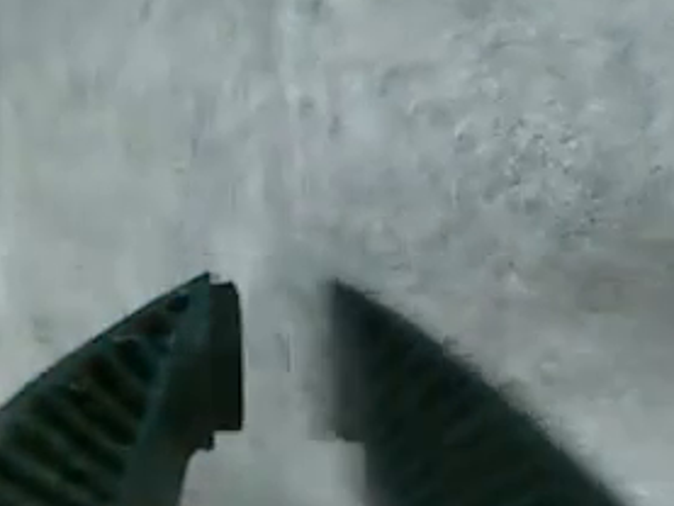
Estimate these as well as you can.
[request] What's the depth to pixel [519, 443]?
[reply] 4.1 inches.
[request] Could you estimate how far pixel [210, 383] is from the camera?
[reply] 4.9 inches.
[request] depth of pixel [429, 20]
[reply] 7.0 inches.
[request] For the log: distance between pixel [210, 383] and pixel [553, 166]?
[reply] 3.5 inches.
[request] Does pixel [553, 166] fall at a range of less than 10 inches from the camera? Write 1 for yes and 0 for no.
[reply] 1
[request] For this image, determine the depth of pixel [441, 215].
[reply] 7.8 inches.
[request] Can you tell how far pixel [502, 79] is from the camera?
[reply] 7.2 inches.
